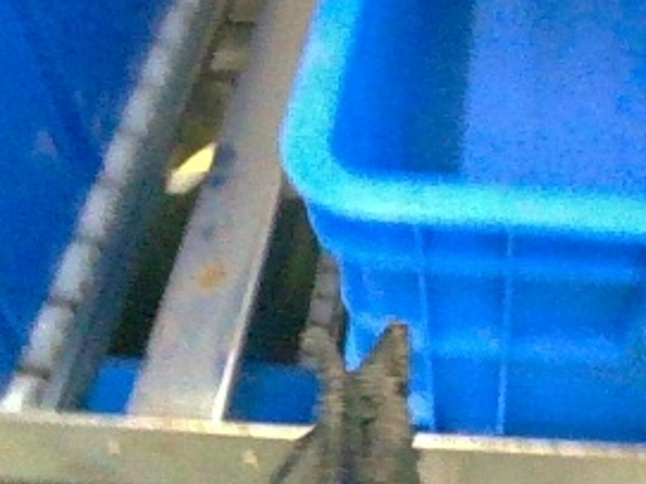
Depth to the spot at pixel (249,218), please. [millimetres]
485 millimetres.
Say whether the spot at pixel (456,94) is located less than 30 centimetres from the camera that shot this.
No.
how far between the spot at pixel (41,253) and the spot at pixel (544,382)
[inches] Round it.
10 inches.
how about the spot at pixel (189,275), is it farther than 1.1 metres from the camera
No.
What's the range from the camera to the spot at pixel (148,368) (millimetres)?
454 millimetres.
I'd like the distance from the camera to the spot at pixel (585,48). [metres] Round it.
0.54 metres.
